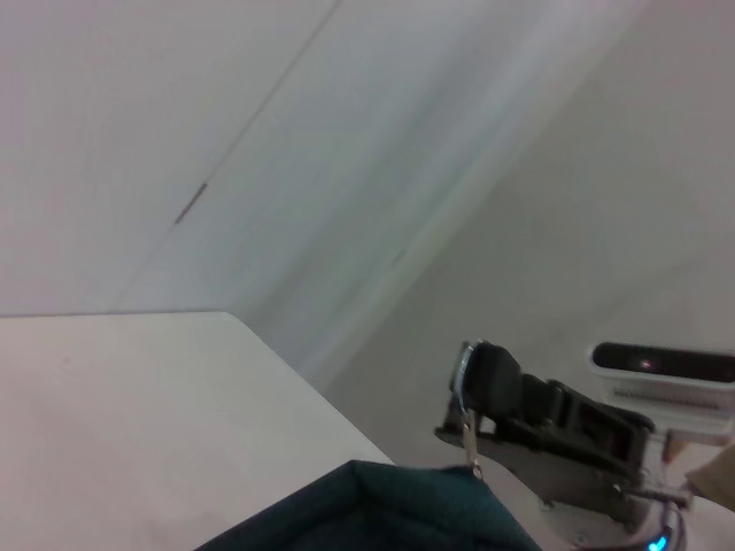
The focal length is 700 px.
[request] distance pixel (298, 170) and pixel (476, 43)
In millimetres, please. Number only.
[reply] 299
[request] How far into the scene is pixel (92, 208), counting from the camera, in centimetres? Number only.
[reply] 48.2
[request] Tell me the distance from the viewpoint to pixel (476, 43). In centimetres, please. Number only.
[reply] 83.5
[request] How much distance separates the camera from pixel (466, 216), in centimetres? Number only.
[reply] 150.7
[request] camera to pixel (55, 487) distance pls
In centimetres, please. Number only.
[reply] 39.0
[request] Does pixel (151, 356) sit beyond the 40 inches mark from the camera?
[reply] Nope
